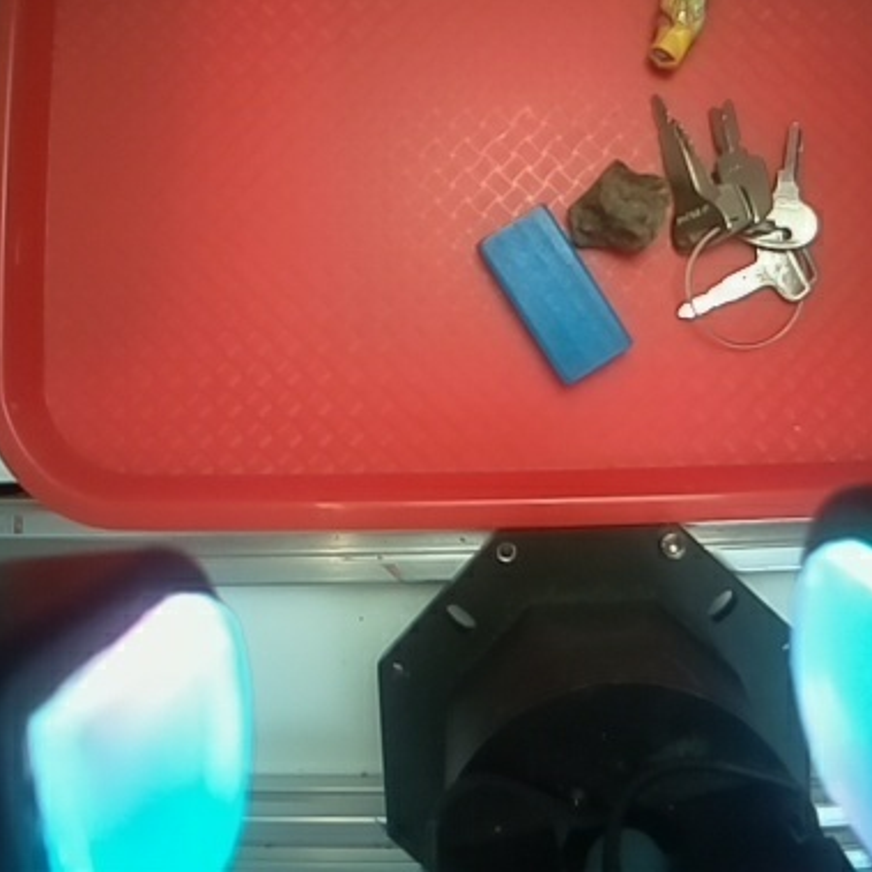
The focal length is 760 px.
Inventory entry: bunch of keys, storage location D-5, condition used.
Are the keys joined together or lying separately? Joined on a ring
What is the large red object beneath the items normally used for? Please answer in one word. Carrying
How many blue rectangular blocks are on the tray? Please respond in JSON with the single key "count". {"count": 1}
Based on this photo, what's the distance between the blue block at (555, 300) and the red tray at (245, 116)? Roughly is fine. ~140 millimetres
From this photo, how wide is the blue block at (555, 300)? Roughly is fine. ~30 millimetres
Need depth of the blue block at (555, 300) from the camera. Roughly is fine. ~274 millimetres
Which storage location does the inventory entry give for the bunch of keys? Location D-5
